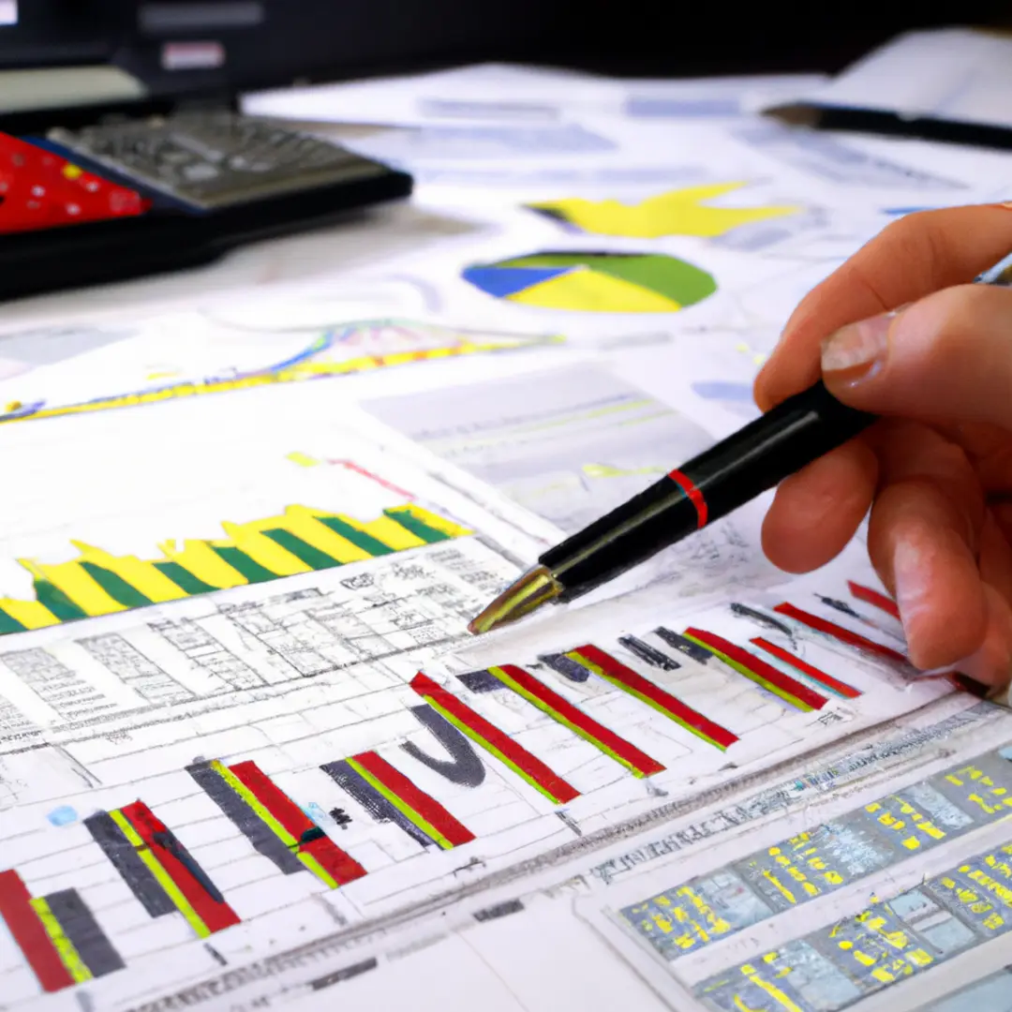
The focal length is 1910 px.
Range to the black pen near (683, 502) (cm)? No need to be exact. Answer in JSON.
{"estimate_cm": 28}

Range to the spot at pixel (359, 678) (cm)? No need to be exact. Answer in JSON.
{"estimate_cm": 26}

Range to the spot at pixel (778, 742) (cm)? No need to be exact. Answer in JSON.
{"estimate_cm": 26}

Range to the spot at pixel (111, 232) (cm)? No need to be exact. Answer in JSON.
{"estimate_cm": 39}

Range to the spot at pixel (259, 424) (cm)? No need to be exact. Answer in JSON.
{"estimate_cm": 33}

